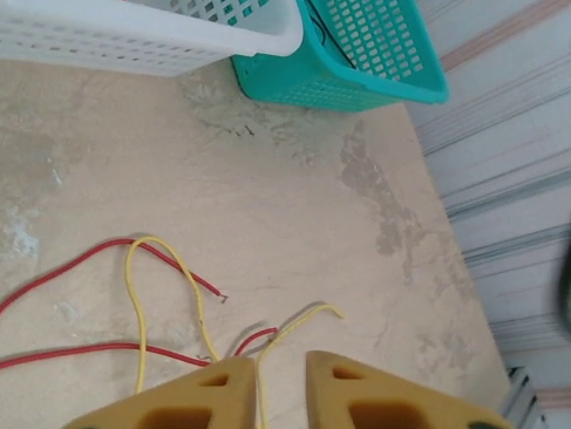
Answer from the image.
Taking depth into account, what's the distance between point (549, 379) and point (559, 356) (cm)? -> Close to 3.9 cm.
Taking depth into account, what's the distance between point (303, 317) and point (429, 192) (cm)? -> Close to 35.6 cm.
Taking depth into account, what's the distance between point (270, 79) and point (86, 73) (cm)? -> Close to 14.8 cm.
